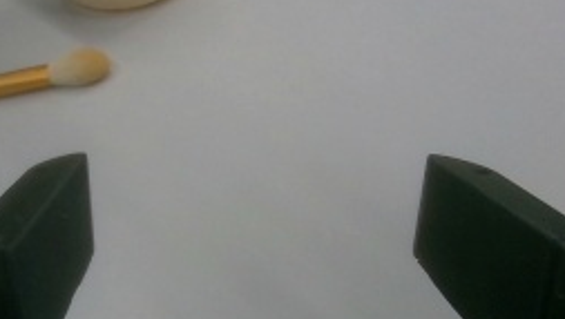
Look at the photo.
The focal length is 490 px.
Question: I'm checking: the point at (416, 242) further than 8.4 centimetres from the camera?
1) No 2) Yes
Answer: 2) Yes

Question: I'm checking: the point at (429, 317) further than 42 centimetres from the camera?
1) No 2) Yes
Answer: 1) No

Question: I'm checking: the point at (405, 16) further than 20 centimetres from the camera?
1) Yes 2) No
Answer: 1) Yes

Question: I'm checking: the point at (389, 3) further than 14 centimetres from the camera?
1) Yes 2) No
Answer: 1) Yes

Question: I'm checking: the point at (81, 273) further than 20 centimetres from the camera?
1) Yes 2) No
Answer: 2) No

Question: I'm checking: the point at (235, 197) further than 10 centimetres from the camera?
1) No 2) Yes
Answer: 2) Yes

